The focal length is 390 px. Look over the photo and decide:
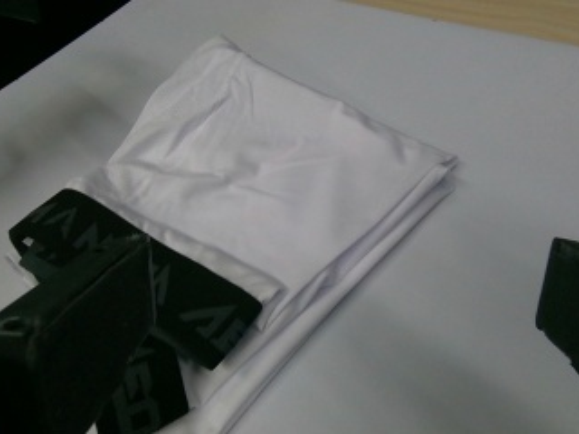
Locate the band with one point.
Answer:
[183, 299]

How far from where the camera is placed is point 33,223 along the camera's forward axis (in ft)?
0.721

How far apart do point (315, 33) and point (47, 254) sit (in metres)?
0.265

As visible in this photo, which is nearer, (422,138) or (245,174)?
(422,138)

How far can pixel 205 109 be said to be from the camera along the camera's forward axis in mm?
281

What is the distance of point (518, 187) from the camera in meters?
0.191

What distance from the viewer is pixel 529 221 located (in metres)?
0.179

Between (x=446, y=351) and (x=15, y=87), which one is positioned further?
(x=15, y=87)

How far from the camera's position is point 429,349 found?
16.2 centimetres

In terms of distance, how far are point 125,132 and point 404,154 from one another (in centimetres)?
23.3

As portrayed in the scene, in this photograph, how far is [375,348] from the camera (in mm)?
170

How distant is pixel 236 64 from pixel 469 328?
0.225 metres

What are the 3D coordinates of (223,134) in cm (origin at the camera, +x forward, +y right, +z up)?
(28.1, -4.6, 5.8)

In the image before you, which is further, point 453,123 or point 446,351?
point 453,123

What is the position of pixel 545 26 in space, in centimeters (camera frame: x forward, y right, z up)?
(29.1, 19.6, 14.6)

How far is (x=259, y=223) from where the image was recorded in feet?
0.757

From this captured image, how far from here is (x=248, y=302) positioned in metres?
0.183

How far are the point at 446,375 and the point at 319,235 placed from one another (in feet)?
0.300
